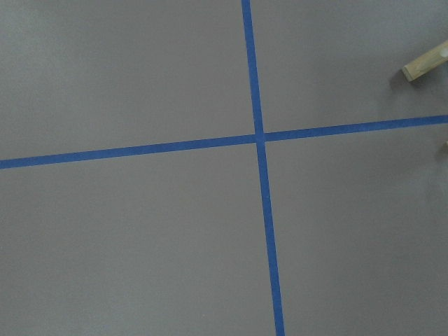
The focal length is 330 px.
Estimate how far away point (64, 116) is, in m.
0.38
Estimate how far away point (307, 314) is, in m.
0.37
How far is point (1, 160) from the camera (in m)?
0.38
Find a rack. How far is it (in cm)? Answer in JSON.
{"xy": [425, 62], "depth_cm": 35.1}
